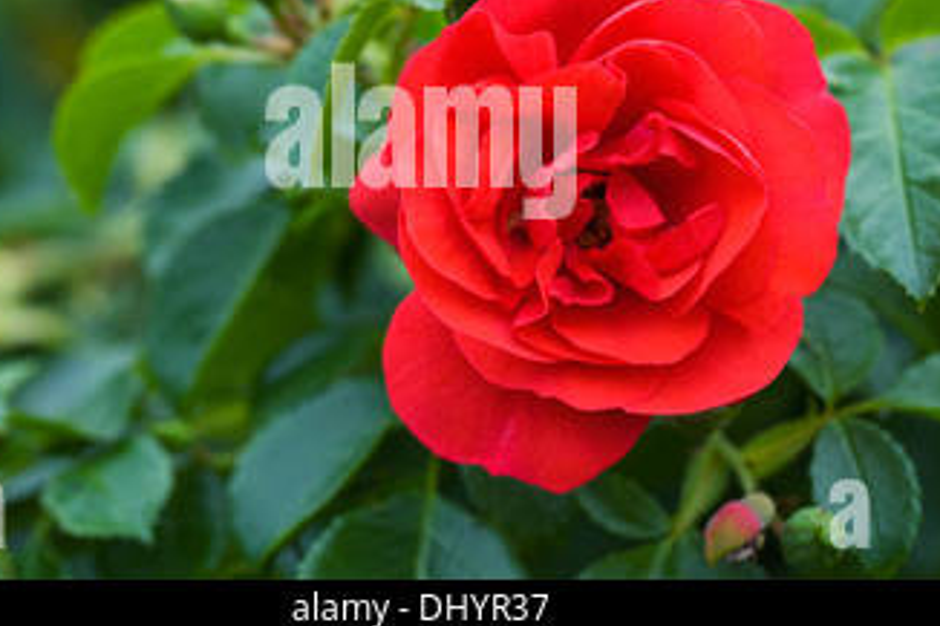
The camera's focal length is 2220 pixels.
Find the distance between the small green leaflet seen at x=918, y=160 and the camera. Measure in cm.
about 37.3 centimeters
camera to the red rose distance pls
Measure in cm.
about 34.0 centimeters
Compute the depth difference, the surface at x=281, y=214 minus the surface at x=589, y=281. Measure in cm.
about 8.8 centimeters
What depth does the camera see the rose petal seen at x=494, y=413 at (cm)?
about 34.1 centimeters
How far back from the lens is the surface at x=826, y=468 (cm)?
about 37.8 centimeters
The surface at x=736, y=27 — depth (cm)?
about 34.0 centimeters
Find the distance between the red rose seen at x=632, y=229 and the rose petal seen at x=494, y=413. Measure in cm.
about 3.5 centimeters
